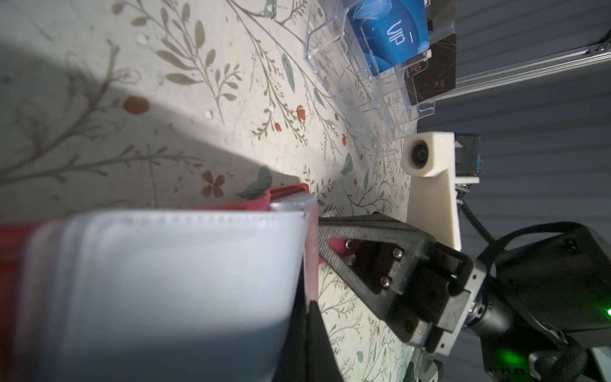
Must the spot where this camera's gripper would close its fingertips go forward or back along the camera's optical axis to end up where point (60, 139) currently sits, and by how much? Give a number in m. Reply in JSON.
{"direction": "back", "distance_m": 0.035}

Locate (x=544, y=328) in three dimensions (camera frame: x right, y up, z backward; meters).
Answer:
(0.174, -0.094, -0.155)

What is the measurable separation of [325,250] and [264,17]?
5.61 inches

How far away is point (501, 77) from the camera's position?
640 mm

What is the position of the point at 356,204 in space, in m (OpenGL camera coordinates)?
(0.060, -0.014, -0.250)

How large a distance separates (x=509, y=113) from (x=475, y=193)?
0.237m

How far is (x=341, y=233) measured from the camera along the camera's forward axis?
145 millimetres

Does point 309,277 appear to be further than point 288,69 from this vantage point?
No

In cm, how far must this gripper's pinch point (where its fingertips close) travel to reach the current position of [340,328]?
13.7

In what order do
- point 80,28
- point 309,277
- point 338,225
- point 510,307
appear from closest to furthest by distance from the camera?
1. point 80,28
2. point 309,277
3. point 338,225
4. point 510,307

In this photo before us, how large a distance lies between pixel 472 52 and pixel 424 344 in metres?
0.742

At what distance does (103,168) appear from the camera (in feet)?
0.223

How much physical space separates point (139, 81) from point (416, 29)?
211 mm

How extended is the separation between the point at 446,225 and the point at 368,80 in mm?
148

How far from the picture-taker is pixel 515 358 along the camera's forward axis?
176 millimetres

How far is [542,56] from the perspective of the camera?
1.907ft

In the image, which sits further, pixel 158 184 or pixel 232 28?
pixel 232 28

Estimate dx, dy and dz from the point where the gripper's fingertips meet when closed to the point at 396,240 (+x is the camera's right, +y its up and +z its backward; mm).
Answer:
(60, 20, -47)

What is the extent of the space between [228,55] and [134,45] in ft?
0.137

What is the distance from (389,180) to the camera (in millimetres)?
387

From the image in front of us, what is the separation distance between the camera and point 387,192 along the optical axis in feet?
1.207

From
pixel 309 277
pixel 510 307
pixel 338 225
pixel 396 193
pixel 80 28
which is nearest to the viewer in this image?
pixel 80 28

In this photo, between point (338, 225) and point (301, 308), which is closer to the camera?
point (301, 308)

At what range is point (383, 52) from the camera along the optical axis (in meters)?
0.203

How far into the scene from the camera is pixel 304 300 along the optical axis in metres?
0.096

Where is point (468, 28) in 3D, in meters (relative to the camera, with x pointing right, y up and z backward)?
(0.397, 0.371, -0.520)

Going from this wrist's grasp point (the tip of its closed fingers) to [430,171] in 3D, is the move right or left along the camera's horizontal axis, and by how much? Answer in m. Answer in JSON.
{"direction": "right", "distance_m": 0.090}
